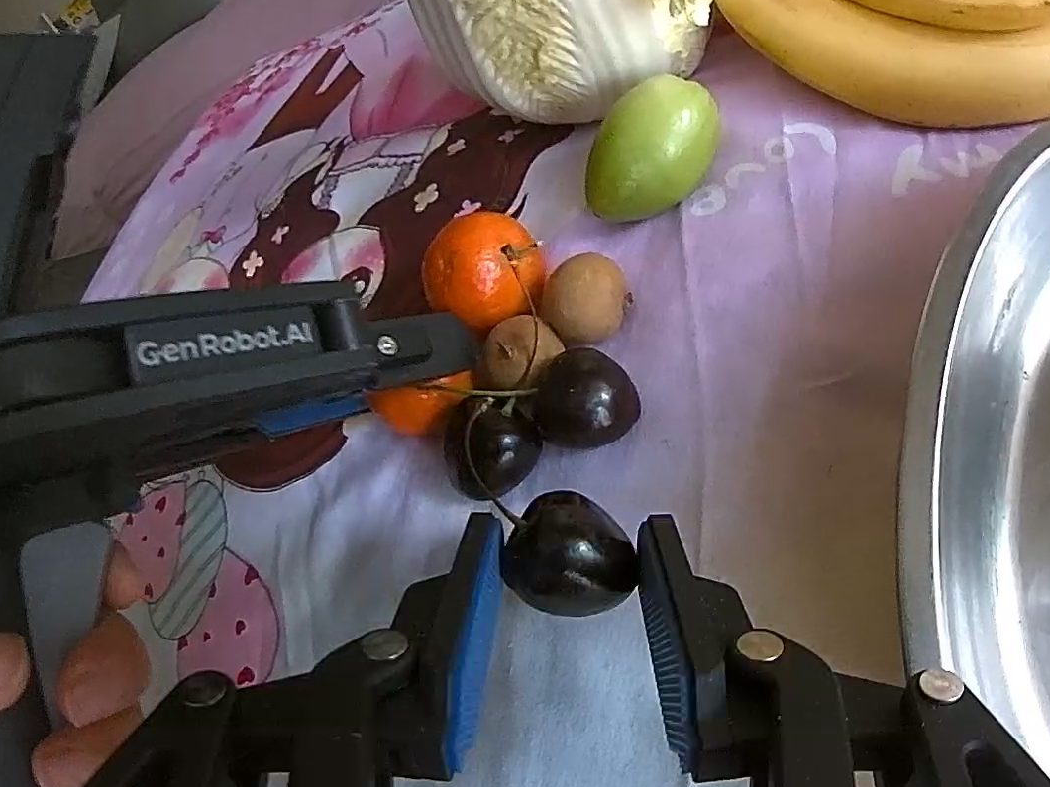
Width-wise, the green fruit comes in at 1.5 inches.
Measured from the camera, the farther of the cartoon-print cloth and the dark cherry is the cartoon-print cloth.
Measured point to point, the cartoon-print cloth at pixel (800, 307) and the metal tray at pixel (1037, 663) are 4.4 inches apart.
